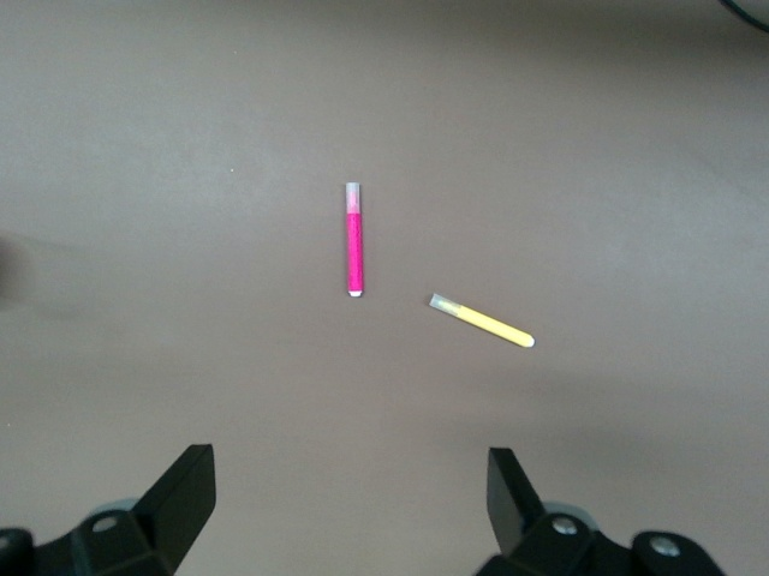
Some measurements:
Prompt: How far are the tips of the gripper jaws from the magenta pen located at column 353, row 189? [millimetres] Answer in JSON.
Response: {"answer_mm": 424}

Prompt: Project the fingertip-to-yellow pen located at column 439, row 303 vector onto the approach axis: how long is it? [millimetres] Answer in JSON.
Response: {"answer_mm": 397}

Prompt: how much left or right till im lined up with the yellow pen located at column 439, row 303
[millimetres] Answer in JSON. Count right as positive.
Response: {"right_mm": 76}

